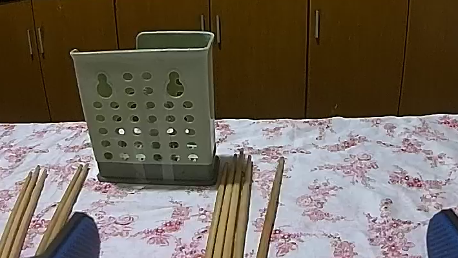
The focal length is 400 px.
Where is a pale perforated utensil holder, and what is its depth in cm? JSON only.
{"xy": [146, 100], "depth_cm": 36.0}
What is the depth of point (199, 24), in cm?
149.9
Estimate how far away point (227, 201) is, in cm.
36.3
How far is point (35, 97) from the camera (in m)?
1.568
